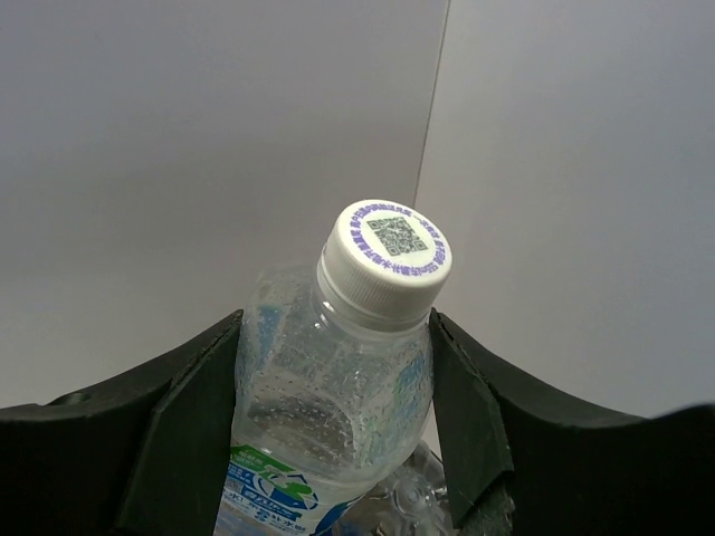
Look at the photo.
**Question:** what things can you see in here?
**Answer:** plastic bottle with a white cap, black gripper fingers, pale wall

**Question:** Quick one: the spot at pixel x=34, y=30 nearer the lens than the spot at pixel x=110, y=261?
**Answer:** Yep

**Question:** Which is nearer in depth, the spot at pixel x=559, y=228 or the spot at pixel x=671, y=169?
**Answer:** The spot at pixel x=671, y=169

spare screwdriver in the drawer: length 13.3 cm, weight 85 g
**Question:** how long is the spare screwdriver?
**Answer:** 13.3 cm

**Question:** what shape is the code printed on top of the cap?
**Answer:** the printed code is square.

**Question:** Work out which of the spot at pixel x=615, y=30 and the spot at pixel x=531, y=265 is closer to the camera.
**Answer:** The spot at pixel x=615, y=30

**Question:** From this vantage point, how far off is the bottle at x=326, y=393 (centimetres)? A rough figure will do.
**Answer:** 12 centimeters

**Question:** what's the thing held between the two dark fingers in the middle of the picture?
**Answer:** a clear plastic bottle

